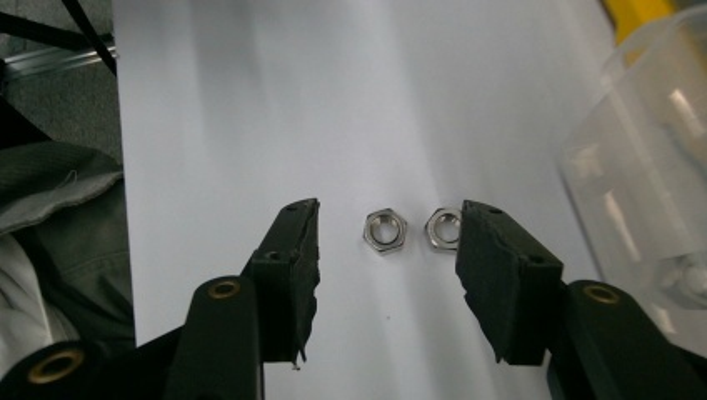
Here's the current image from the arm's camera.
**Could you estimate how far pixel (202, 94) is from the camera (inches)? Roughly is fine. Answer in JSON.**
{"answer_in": 9}

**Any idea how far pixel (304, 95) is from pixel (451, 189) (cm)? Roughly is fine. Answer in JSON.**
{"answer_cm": 11}

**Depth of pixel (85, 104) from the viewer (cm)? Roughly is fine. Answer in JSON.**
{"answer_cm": 100}

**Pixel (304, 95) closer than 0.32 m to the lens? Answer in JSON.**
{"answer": true}

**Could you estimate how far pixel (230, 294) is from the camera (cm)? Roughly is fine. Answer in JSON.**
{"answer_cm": 7}

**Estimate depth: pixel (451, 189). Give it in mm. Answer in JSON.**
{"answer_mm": 198}

